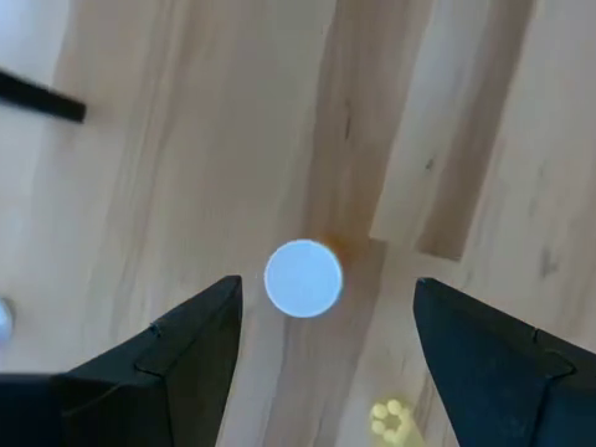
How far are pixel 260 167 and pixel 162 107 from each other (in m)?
0.061

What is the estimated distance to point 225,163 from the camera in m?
0.207

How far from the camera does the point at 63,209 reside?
218 millimetres

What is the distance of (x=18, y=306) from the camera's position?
22.3 centimetres

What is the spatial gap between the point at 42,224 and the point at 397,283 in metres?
0.193

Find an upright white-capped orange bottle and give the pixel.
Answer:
(304, 277)

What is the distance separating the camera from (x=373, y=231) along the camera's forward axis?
0.199 metres

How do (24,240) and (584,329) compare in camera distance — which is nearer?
(584,329)

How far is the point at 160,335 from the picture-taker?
0.229 feet

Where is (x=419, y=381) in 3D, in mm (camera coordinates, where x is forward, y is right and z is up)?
(199, 60, -79)

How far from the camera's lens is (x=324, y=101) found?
199mm

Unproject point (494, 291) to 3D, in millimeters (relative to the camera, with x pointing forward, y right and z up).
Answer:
(193, 95, -33)

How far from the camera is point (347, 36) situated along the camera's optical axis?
19.7 cm

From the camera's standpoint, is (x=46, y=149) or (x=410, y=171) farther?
(x=46, y=149)

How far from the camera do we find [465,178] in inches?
7.59

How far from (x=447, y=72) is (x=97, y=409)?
0.200 meters

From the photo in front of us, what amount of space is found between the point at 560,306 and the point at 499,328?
5.70 inches
